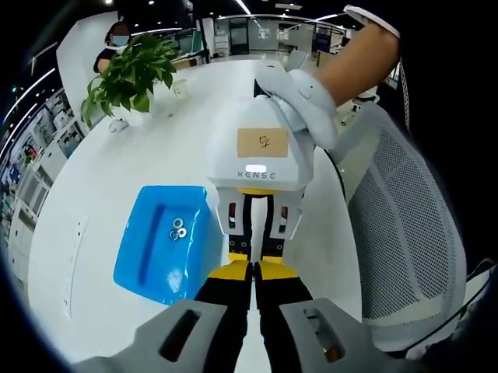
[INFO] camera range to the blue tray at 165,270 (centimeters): 19.9
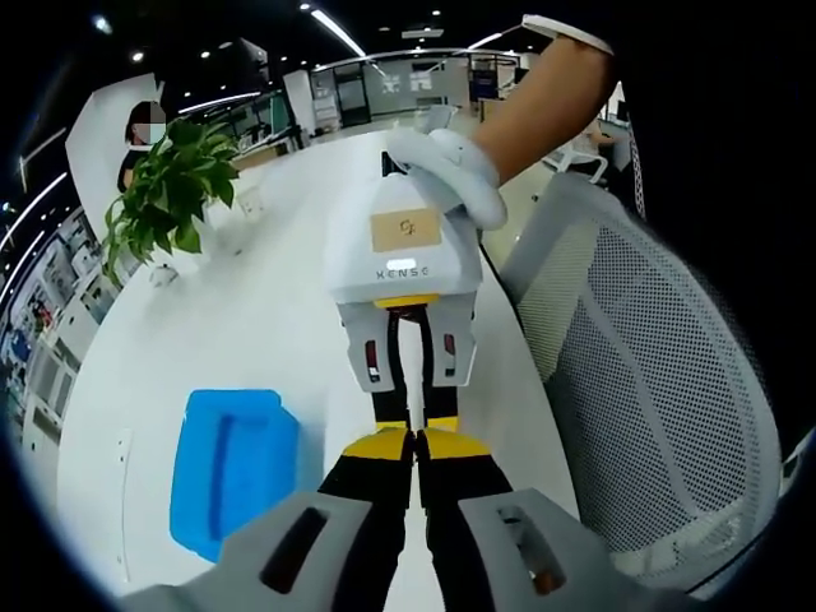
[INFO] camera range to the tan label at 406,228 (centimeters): 9.5
